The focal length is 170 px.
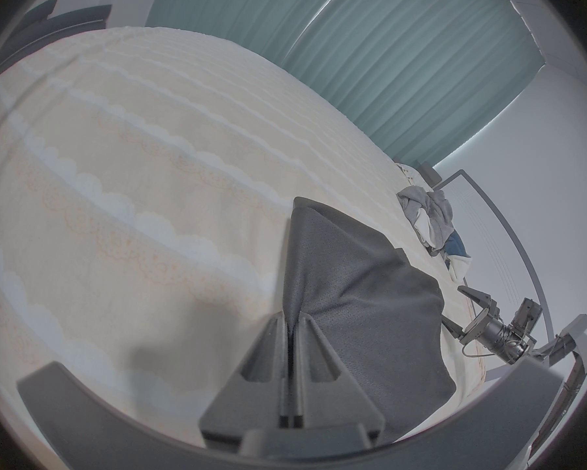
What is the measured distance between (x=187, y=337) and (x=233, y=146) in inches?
6.39

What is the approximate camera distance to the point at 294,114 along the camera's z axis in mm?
316

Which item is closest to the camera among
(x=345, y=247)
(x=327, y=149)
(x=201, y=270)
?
(x=201, y=270)

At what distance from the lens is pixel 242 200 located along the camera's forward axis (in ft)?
0.419

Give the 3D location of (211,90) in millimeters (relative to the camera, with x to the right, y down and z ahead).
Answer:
(-120, -211, 184)

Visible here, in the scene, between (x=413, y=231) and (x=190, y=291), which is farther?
(x=413, y=231)

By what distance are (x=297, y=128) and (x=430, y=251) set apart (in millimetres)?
501

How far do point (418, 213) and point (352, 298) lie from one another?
1.541 ft

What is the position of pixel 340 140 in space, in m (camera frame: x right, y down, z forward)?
(0.131, -0.260, 0.420)

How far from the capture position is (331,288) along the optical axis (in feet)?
0.402

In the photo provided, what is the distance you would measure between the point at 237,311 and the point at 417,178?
54.15 inches

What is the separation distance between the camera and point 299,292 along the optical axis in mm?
106

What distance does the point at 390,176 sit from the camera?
2.077 feet

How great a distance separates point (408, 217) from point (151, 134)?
1.866 feet

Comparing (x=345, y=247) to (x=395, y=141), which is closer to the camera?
(x=345, y=247)

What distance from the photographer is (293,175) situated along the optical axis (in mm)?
185

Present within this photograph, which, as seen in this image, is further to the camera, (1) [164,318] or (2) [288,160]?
(2) [288,160]

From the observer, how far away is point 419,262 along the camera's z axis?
329 mm

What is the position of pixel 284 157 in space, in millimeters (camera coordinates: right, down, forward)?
(-11, -93, 194)

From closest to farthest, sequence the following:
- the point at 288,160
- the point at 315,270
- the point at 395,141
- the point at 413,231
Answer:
the point at 315,270 → the point at 288,160 → the point at 413,231 → the point at 395,141

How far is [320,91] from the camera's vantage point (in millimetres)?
1128

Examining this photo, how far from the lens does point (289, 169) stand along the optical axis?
187 millimetres

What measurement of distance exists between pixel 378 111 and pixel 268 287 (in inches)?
66.64
